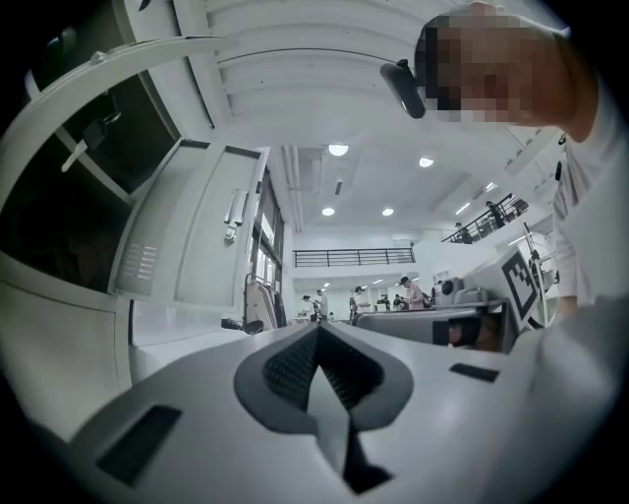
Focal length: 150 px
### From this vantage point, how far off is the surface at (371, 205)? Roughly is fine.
about 5.32 m

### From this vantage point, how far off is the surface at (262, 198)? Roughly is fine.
about 3.34 m

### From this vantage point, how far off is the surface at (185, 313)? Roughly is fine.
about 0.37 m

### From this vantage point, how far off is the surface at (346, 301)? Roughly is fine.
about 5.65 m

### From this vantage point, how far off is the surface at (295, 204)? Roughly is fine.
about 5.15 m

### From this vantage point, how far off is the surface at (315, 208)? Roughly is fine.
about 5.71 m

